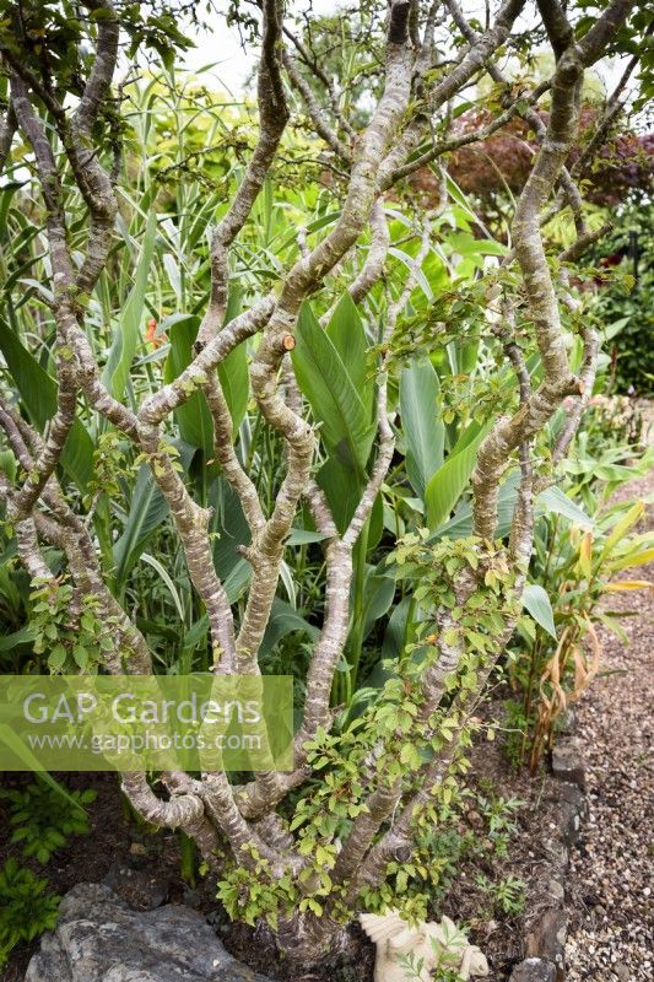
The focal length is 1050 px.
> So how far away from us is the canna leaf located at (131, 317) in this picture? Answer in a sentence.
The depth of the canna leaf located at (131, 317) is 217.4 cm.
